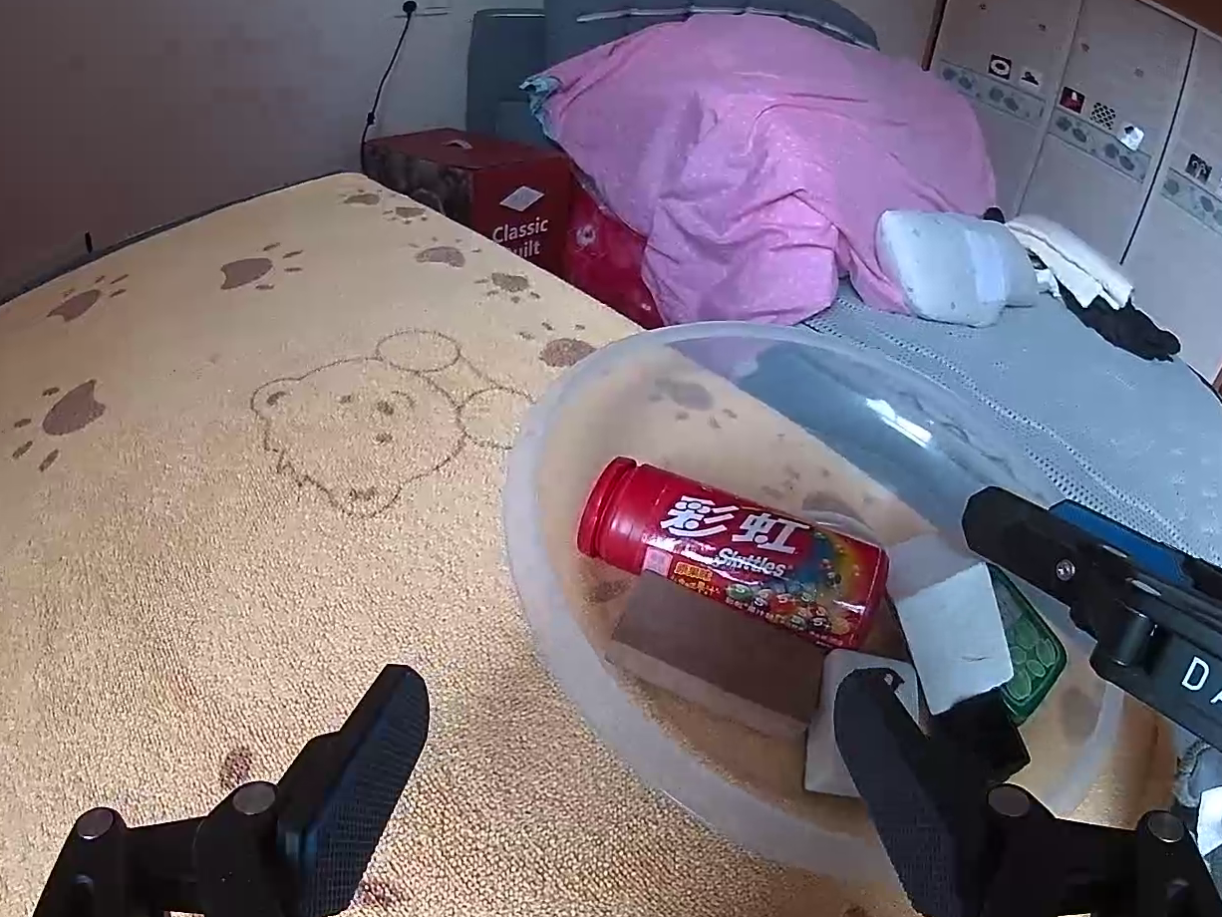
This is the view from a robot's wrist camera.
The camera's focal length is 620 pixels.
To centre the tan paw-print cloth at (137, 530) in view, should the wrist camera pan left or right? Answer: Left
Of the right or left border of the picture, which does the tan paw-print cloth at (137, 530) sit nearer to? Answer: Left
